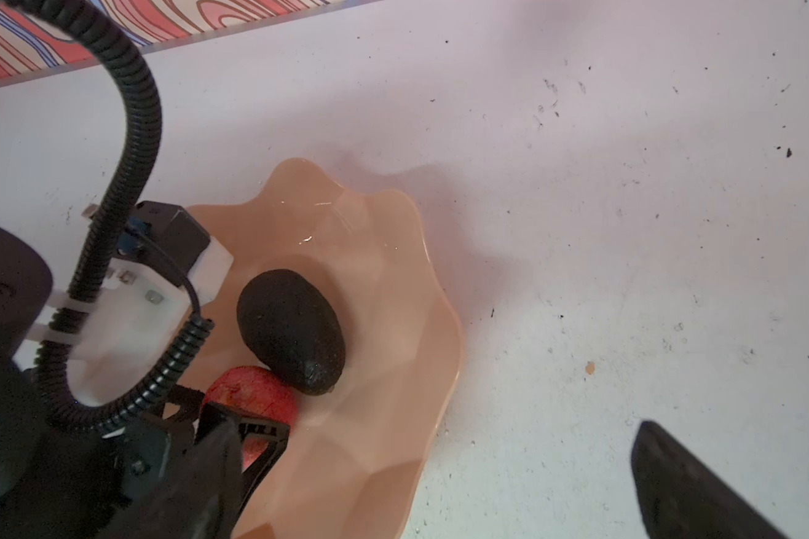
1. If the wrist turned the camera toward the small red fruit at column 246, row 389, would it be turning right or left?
left
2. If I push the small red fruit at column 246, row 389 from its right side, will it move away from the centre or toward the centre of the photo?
away from the centre
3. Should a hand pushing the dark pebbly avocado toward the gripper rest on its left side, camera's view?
yes
